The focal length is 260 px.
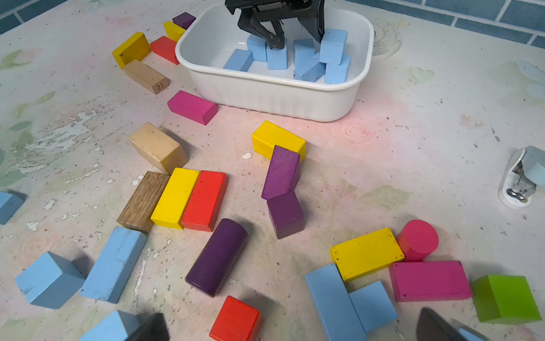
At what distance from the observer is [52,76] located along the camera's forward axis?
434mm

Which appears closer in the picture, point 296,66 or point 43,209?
point 43,209

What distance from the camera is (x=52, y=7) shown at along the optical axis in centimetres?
56.2

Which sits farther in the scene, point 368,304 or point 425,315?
point 368,304

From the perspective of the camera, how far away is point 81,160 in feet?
1.10

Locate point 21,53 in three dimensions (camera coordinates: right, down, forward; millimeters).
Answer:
(-429, -187, 474)

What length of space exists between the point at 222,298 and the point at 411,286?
0.16m

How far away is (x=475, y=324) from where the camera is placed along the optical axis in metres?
0.21

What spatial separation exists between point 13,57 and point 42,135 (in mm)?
217

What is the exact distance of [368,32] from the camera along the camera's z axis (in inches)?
13.39

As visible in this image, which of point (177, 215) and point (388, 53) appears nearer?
point (177, 215)

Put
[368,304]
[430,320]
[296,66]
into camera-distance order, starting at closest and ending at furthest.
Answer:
1. [430,320]
2. [368,304]
3. [296,66]

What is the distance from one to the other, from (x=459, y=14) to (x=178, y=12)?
529mm

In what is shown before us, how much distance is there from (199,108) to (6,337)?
272mm

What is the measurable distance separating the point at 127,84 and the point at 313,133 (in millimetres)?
296

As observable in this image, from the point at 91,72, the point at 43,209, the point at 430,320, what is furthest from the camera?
the point at 91,72

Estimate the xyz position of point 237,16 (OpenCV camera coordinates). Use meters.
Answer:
(-0.053, -0.226, 0.416)

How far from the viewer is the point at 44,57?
464 millimetres

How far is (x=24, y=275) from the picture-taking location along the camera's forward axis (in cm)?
23.3

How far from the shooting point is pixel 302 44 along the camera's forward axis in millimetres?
398

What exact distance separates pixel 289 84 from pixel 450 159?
0.21 metres

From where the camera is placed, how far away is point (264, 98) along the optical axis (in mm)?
333

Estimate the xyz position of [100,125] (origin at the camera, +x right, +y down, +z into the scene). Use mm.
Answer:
(-232, -57, 369)
